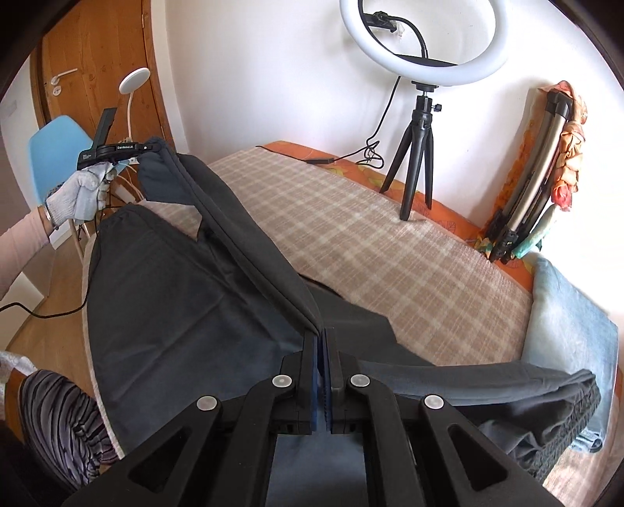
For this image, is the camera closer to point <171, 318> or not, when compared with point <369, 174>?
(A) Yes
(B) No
A
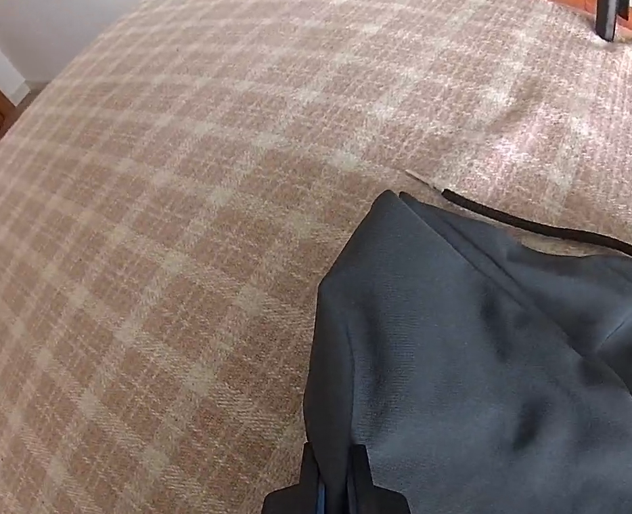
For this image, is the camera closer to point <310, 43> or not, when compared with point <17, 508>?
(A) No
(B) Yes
A
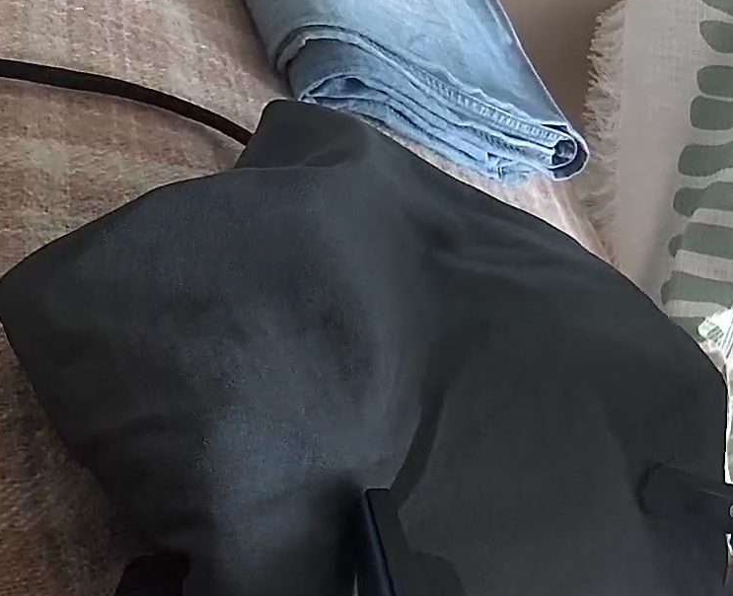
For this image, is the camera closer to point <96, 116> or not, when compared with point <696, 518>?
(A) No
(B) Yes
B
